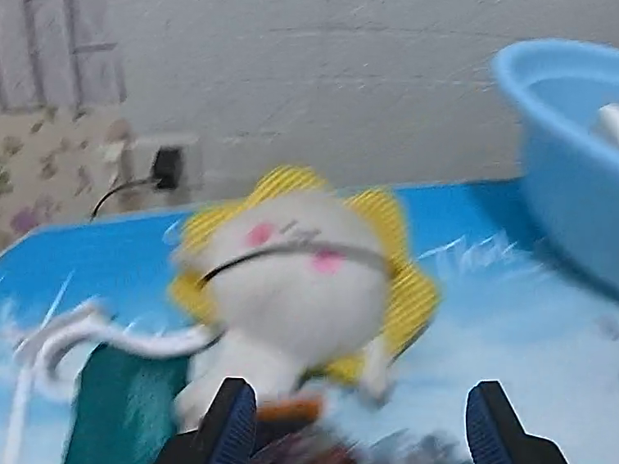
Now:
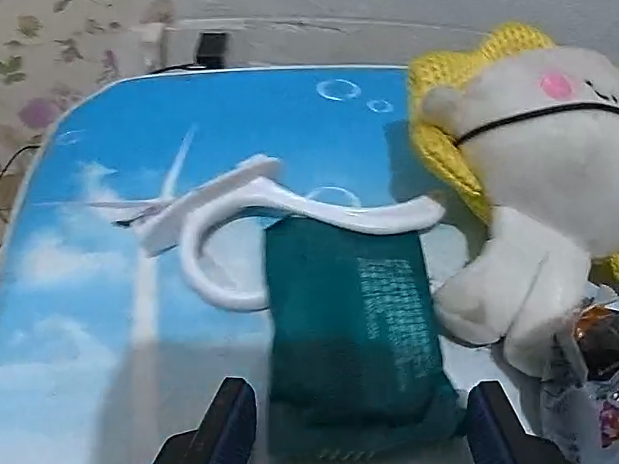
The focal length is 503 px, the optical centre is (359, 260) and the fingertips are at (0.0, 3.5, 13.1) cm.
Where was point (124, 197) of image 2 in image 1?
[22, 324]
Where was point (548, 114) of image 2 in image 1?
[245, 261]
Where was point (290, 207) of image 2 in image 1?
[105, 337]
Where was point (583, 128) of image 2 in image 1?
[265, 270]
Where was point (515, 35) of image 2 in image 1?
[280, 179]
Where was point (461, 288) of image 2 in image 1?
[187, 395]
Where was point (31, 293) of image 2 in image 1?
out of view
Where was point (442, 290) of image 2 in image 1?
[179, 396]
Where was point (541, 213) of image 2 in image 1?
[255, 337]
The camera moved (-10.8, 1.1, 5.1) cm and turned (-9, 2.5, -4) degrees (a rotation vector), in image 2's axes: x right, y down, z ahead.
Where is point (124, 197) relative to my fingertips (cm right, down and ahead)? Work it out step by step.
In image 1: (22, 324)
Lens distortion: too large to triangulate
Estimated depth ~ 17.1 cm
Right of the camera ~ -8.7 cm
Down from the camera ~ -2.3 cm
Offset = (right, down, depth) - fingertips = (-8.7, -2.3, 17.1) - (0.0, 3.5, 13.1) = (-8.7, -5.8, 4.0) cm
Between the fingers? no
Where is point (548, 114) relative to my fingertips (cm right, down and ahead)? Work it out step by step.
In image 1: (245, 261)
Lens distortion: significant, but it mostly cancels in the depth
With the camera's turn undone = (245, 261) rotated by (9, -2.5, 4) degrees = (223, 172)
Parallax in x = 223 - 548 = -325 px
Pixels from centre = 223 - 359 = -136 px
Depth = (focal length * move right - pixels from centre * move ahead) / parallax = (503 * (-10.8) - (-136) * 5.1) / (-325) = (-5432.4 - (-693.6)) / (-325) = -4738.8 / (-325) = 14.6 cm
Right of the camera ~ 6.0 cm
Down from the camera ~ -4.6 cm
Offset = (right, down, depth) - fingertips = (6.0, -4.6, 14.6) - (0.0, 3.5, 13.1) = (6.0, -8.1, 1.5) cm
Between the fingers? no
